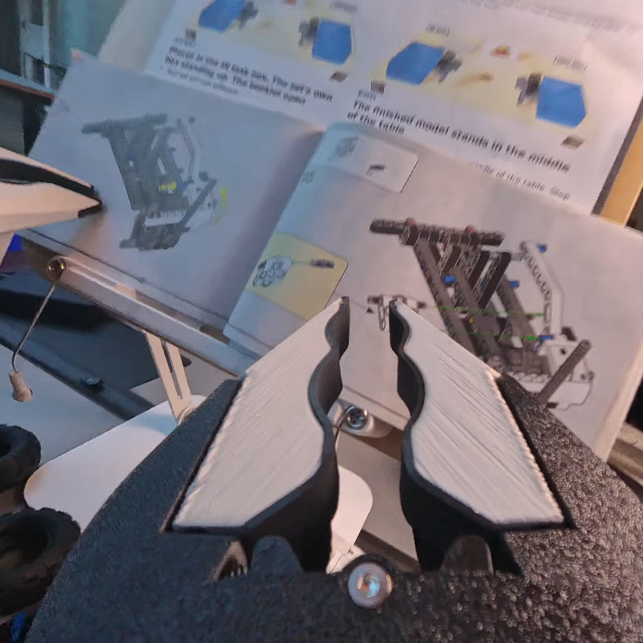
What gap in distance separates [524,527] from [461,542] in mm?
12

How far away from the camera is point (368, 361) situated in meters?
0.173

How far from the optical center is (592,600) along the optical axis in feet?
0.152

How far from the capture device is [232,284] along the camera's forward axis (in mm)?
208

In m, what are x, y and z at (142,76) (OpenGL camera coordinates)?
(-0.103, 0.146, -0.257)

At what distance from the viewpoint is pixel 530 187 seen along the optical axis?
0.571 feet

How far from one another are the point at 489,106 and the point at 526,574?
0.209 metres

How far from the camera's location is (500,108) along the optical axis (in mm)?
186

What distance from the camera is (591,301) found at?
15.4 cm

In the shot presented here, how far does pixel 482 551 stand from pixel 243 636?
3.6cm

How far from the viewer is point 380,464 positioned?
0.384 metres

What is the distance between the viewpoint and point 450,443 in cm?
7.3

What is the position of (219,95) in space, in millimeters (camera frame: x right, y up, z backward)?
(-54, 128, -235)

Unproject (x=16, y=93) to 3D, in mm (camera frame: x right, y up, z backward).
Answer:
(-1896, 1435, -2832)

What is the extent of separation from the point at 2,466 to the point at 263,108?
0.281 meters

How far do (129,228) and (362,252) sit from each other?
13.7 cm

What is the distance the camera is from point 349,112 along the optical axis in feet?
0.700
